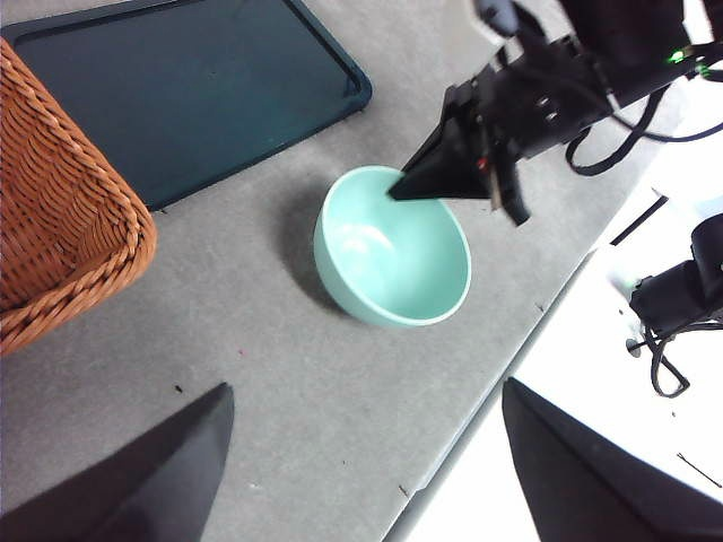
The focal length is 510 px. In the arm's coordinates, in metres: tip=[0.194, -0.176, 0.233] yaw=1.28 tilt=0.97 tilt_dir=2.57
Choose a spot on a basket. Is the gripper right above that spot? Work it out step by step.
Basket: pixel (57, 216)
Going straight down, the gripper lands at: (229, 510)
Error right in the picture ≈ -0.125 m
Error up in the picture ≈ 0.144 m
Picture right, in the arm's axes = (cos(yaw), sin(yaw)) = (cos(1.28), sin(1.28)) = (0.287, 0.958)
Picture up, in the arm's axes = (-sin(yaw), cos(yaw)) = (-0.958, 0.287)
Move = error right × picture right + error up × picture up = -0.125 × (0.287, 0.958) + 0.144 × (-0.958, 0.287) = (-0.174, -0.078) m
New position = tip + move = (0.194, -0.176) + (-0.174, -0.078) = (0.020, -0.254) m
Distance to move = √((-0.174)² + (-0.078)²) = 0.191 m
Lined up (within 0.02 m)? 0.191 ≥ 0.02, so no
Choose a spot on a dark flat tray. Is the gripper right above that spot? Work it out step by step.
Dark flat tray: pixel (193, 79)
Going straight down, the gripper lands at: (229, 510)
Error right in the picture ≈ -0.075 m
Error up in the picture ≈ 0.303 m
Picture right, in the arm's axes = (cos(yaw), sin(yaw)) = (cos(1.28), sin(1.28)) = (0.287, 0.958)
Picture up, in the arm's axes = (-sin(yaw), cos(yaw)) = (-0.958, 0.287)
Move = error right × picture right + error up × picture up = -0.075 × (0.287, 0.958) + 0.303 × (-0.958, 0.287) = (-0.312, 0.015) m
New position = tip + move = (0.194, -0.176) + (-0.312, 0.015) = (-0.118, -0.161) m
Distance to move = √((-0.312)² + 0.015²) = 0.312 m
Lined up (within 0.02 m)? 0.312 ≥ 0.02, so no
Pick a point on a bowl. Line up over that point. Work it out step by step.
Bowl: pixel (390, 254)
Going straight down, the gripper lands at: (229, 510)
Error right in the picture ≈ 0.098 m
Error up in the picture ≈ 0.191 m
Picture right, in the arm's axes = (cos(yaw), sin(yaw)) = (cos(1.28), sin(1.28)) = (0.287, 0.958)
Picture up, in the arm's axes = (-sin(yaw), cos(yaw)) = (-0.958, 0.287)
Move = error right × picture right + error up × picture up = 0.098 × (0.287, 0.958) + 0.191 × (-0.958, 0.287) = (-0.155, 0.149) m
New position = tip + move = (0.194, -0.176) + (-0.155, 0.149) = (0.039, -0.027) m
Distance to move = √((-0.155)² + 0.149²) = 0.215 m
Lined up before the move (within 0.02 m)? 0.215 ≥ 0.02, so no
